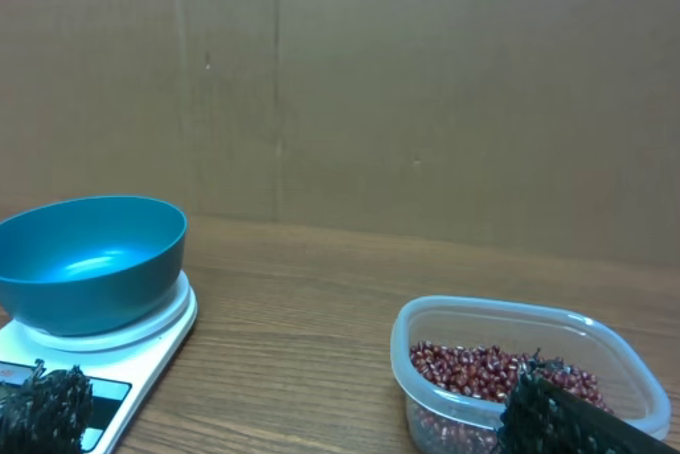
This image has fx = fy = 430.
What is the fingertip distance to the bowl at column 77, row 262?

0.398 m, roughly.

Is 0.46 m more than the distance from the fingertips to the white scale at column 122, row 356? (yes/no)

yes

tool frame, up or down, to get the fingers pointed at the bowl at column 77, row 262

Go down.

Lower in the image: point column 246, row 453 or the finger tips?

Point column 246, row 453 is lower in the image.

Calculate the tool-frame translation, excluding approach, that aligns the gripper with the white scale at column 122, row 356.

It's 0.144 m left and 0.158 m down.

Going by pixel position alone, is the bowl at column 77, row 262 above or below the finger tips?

The bowl at column 77, row 262 appears above the finger tips in the image.

